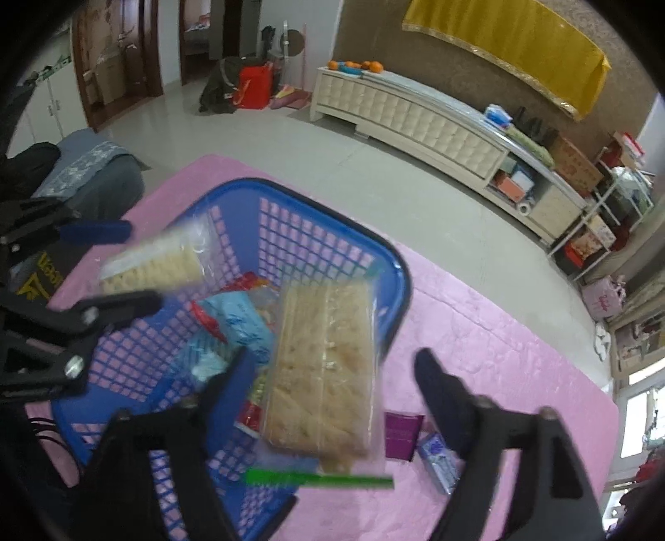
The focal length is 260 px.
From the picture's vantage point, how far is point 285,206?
0.200 metres

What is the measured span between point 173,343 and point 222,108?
5.802 ft

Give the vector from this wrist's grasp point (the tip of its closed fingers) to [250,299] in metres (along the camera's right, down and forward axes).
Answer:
(-0.075, -0.021, 0.088)

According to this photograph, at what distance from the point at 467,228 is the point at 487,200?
385mm

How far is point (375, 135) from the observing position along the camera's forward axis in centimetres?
127.1

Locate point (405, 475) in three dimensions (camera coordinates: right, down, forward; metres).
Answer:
(0.072, 0.195, 0.194)

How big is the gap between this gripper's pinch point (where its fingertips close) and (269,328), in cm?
9.0

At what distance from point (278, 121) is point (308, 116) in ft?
0.682

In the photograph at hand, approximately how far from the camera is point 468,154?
1086 millimetres

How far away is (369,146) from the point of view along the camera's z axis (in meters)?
1.292

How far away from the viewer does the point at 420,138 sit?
3.811 ft

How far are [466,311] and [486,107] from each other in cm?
150.9

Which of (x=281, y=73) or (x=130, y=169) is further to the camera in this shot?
(x=281, y=73)

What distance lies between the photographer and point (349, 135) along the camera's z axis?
1325 millimetres

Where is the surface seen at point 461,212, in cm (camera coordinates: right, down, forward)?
(63.9, -34.9, 113.6)

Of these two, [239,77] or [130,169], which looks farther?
[239,77]

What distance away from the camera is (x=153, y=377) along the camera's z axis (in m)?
0.193

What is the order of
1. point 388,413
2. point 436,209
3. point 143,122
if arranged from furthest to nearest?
point 143,122 → point 436,209 → point 388,413

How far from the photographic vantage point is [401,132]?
1193mm

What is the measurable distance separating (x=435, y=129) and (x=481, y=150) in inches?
10.43

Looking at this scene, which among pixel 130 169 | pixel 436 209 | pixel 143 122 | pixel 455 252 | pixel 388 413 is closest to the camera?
pixel 388 413

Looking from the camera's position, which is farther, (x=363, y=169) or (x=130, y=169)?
(x=363, y=169)

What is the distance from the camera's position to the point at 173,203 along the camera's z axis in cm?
31.9

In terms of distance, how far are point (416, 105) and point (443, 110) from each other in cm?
14.2

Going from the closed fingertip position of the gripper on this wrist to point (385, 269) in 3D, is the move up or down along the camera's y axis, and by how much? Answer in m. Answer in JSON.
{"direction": "up", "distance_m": 0.046}

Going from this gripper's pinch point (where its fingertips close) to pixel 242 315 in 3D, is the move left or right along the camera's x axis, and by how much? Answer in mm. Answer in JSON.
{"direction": "left", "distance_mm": 77}

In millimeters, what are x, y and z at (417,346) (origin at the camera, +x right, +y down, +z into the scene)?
(94, 72, 271)
